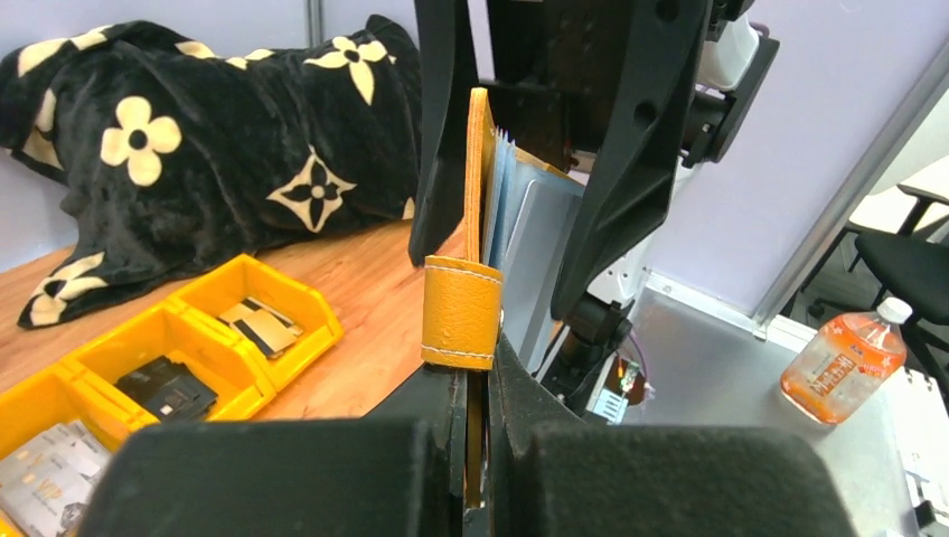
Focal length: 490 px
At full length, the orange bottle measures close to 19.9 cm.
From the viewpoint of this photo, the orange bottle is 63.3 cm away.
The straight-line distance between the yellow tray near (242, 279) and the orange bottle near (852, 357) is 83.9 cm.
